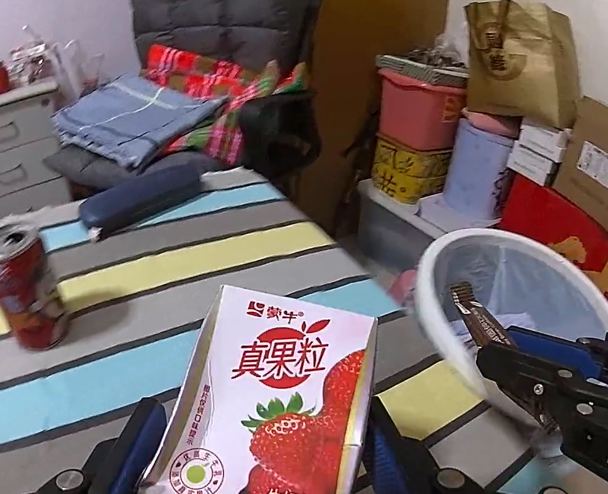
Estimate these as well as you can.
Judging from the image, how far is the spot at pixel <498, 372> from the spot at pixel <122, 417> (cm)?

Around 20.6 cm.

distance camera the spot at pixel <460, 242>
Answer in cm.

38.0 cm, roughly.

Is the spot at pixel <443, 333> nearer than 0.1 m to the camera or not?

No

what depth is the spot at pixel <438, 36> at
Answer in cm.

Around 107.3 cm.

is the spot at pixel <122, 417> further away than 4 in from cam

Yes

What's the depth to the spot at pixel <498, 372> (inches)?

5.9 in from the camera.

